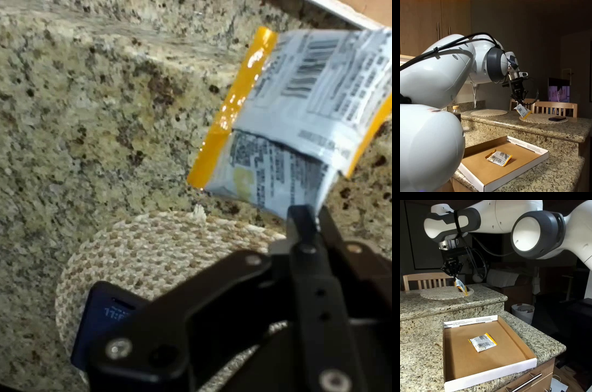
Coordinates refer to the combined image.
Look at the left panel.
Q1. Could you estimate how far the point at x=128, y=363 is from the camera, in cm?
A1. Somewhere near 8.4 cm.

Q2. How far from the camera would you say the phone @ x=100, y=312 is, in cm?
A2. Somewhere near 43.0 cm.

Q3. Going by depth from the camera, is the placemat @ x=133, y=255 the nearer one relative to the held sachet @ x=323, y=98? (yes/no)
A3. No

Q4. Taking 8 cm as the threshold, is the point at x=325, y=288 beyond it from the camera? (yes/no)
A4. Yes

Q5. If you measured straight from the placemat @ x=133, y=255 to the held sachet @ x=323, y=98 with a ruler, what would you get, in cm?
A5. ~28.9 cm

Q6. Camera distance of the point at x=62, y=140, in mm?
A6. Looks like 362 mm.

